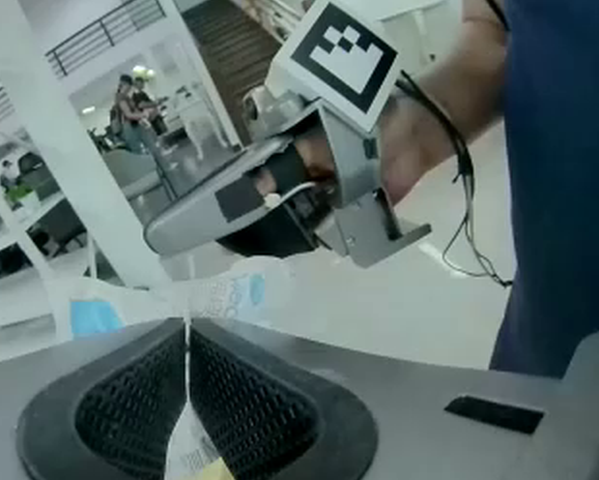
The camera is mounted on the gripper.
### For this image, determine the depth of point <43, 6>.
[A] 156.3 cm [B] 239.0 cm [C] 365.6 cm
C

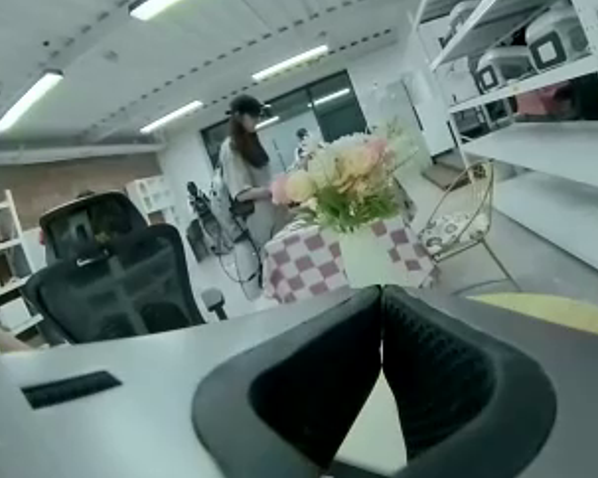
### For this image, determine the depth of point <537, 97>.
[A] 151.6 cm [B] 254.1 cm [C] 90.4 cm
B

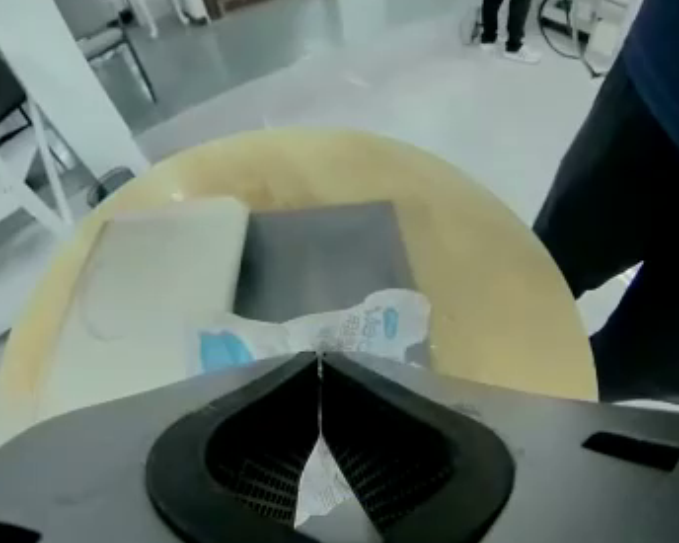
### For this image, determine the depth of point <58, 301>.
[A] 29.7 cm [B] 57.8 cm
A

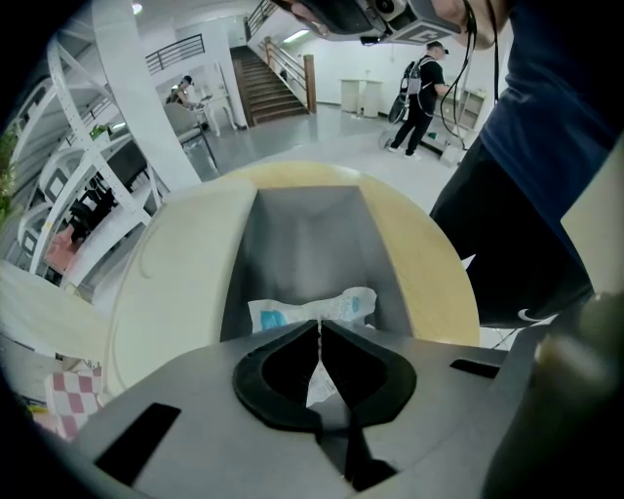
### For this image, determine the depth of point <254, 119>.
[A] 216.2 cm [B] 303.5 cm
A

